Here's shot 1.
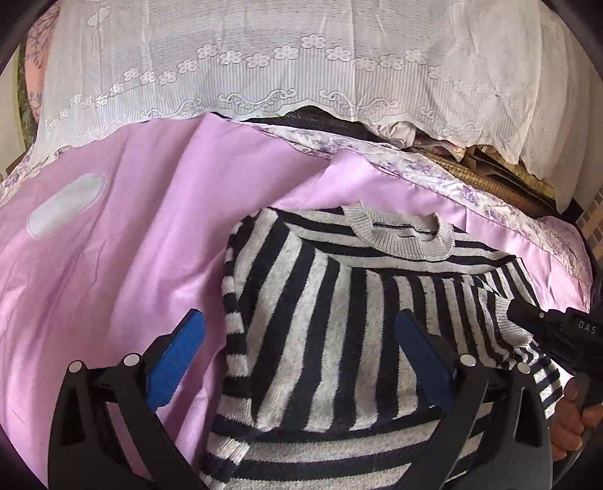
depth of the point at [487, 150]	404 mm
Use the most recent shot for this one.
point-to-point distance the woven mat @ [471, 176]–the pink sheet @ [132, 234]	675 mm
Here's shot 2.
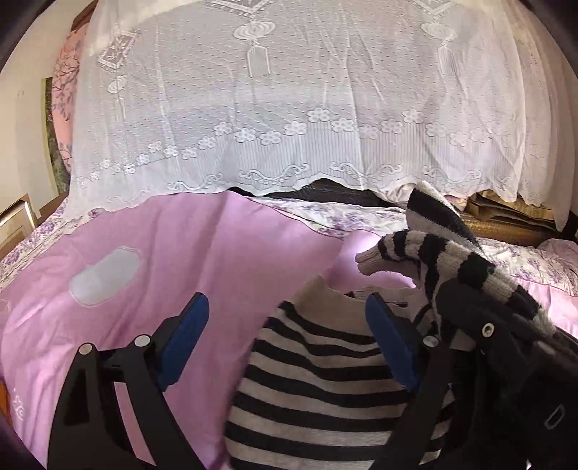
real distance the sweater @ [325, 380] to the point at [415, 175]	474 mm
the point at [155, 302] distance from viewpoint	247 mm
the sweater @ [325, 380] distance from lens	174 mm
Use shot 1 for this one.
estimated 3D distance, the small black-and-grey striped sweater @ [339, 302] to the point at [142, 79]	648 mm
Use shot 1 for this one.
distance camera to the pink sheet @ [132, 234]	187 mm
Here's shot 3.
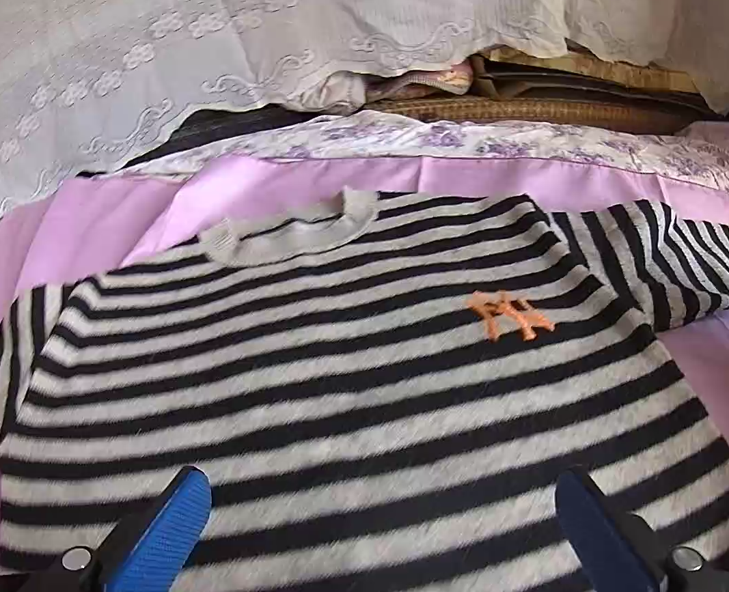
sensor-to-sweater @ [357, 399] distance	215 mm
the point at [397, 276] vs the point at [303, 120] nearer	The point at [397, 276]
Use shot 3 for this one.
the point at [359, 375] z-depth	227 mm
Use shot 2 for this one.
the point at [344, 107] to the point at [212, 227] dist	382 mm
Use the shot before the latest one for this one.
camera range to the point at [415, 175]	448 mm
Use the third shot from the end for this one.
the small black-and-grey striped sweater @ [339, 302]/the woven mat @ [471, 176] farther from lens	The woven mat
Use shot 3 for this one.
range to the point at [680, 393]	188 mm
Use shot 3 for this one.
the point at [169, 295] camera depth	310 mm
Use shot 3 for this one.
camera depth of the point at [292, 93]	562 mm
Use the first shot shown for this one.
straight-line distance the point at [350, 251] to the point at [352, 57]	432 mm
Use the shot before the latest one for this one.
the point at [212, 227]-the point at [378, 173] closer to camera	The point at [212, 227]
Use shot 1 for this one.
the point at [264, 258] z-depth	165 mm
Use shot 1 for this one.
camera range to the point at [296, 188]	265 mm
